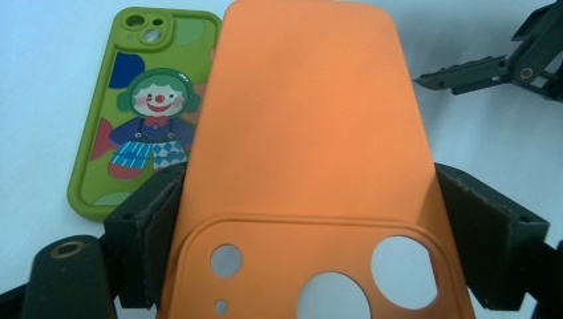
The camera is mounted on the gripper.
(1) Depth reading at point (29, 238)?
Options: 49 centimeters | 27 centimeters | 15 centimeters
Solution: 15 centimeters
(2) What is the direct line distance between point (225, 92) and the green phone case @ (142, 113)?
Options: 10 centimeters | 5 centimeters
Solution: 10 centimeters
(3) What distance separates point (328, 180) from point (248, 287)?
Options: 7 centimeters | 3 centimeters | 2 centimeters
Solution: 3 centimeters
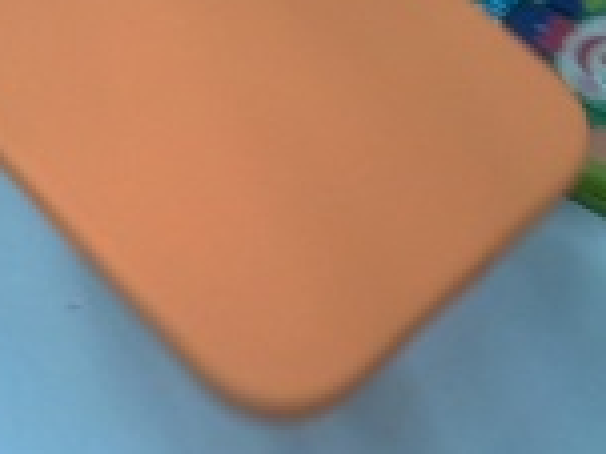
(4) Depth reading at point (150, 279)?
Options: 19 centimeters | 7 centimeters | 4 centimeters | 12 centimeters
Solution: 12 centimeters
(5) What is the direct line distance between point (483, 222) and point (38, 239)?
Options: 25 centimeters | 13 centimeters
Solution: 13 centimeters
(6) What distance separates point (547, 34) from point (411, 166)?
Options: 12 centimeters | 5 centimeters | 25 centimeters | 55 centimeters
Solution: 12 centimeters
